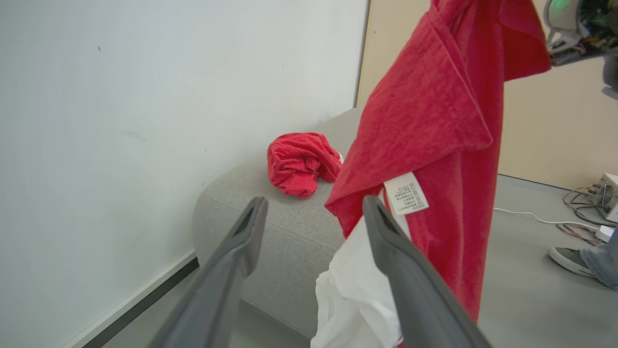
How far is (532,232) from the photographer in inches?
37.65

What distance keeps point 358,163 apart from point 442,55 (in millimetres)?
101

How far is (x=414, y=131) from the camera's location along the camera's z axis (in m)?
0.181

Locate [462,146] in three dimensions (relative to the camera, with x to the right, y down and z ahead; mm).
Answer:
(109, -28, 165)

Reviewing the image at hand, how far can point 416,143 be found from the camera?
18.1 centimetres

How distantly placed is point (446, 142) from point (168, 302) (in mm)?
733

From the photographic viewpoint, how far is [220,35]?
581 mm

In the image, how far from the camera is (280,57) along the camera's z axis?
0.802 m

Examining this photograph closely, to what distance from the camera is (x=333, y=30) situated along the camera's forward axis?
1.068 m

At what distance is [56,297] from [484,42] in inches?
28.65

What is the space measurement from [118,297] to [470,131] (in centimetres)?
73.2

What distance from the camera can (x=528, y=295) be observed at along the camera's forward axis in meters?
0.697

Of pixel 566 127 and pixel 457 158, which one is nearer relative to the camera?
pixel 457 158

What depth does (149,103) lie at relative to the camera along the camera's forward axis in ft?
1.583

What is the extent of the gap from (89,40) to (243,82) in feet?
1.233

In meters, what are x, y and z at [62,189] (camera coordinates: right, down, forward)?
(-0.428, 0.008, 0.388)

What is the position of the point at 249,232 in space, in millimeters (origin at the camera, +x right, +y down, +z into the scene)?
(-21, 17, 84)

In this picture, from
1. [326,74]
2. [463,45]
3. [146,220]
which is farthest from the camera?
[326,74]

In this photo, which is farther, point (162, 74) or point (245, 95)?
point (245, 95)

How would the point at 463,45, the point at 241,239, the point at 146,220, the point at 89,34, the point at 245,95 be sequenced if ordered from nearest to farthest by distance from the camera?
the point at 241,239, the point at 463,45, the point at 89,34, the point at 146,220, the point at 245,95

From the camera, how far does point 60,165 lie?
0.378 meters

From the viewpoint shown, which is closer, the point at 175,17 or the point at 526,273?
the point at 175,17

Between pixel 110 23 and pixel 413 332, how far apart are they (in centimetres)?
58.6
